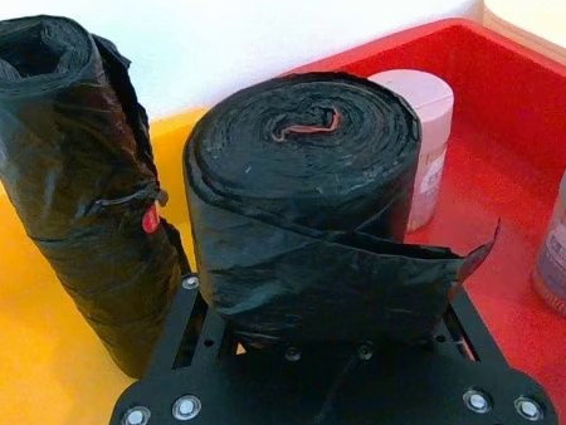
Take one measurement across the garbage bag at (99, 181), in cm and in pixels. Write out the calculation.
Physical size ≈ 5.0 cm
Edges: (21, 221), (151, 156)
Size in pixels = √((151 − 21)² + (221 − 156)²) = 145 px
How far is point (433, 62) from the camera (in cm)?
36.2
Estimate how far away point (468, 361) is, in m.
0.11
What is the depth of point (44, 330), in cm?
26.7
